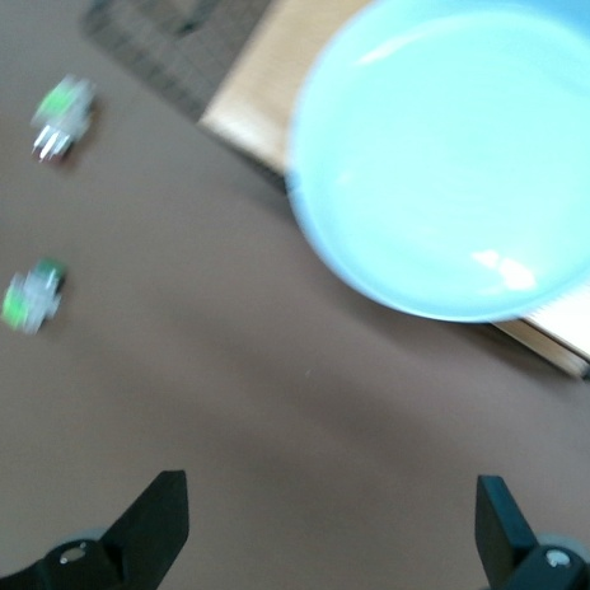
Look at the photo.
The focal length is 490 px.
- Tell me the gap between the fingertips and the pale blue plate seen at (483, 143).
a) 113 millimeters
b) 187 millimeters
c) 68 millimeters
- b
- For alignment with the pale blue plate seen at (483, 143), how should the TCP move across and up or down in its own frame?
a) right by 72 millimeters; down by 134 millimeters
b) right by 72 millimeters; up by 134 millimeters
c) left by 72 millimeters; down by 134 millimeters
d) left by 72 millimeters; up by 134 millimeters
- b
